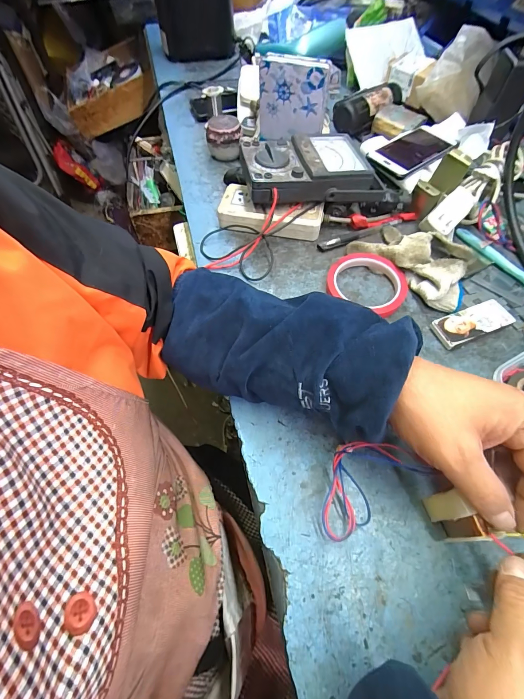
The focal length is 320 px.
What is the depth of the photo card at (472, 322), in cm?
38.2
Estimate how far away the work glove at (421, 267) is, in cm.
42.2
